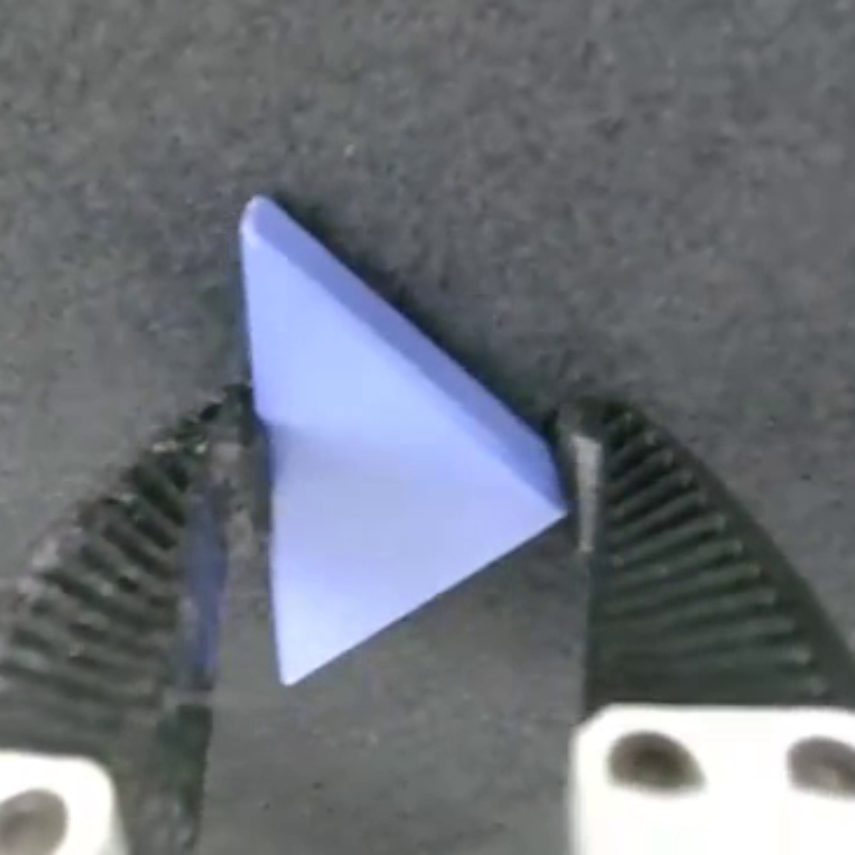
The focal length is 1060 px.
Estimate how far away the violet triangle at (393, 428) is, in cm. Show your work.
True span: about 3.0 cm
Endpoints: (270, 440), (516, 418)
Span in the image = sqrt((516 - 270)^2 + (440 - 418)^2) = 247 px
Depth = focal length * true span / span in the image = 1060 * 3.0 / 247 = 12.9 cm
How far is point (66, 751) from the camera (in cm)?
8.1
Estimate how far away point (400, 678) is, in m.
0.16
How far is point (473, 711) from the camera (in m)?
0.16
